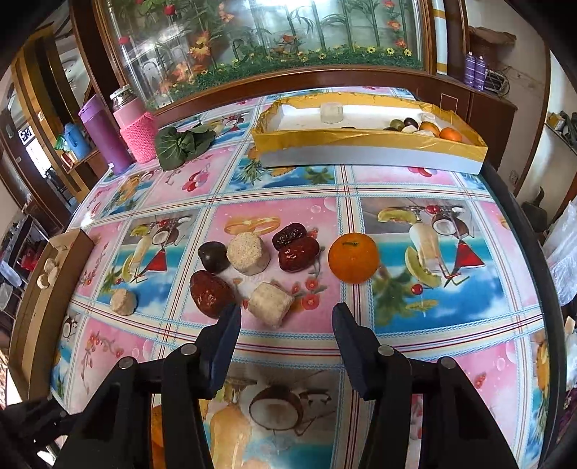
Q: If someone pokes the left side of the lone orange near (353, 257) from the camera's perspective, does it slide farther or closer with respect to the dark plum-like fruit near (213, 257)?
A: farther
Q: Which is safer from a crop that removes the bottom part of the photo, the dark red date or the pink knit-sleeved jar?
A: the pink knit-sleeved jar
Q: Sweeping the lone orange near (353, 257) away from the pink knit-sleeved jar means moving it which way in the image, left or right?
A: right
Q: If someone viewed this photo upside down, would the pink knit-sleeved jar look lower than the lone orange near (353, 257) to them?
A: yes
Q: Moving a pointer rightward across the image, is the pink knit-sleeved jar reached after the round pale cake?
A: no
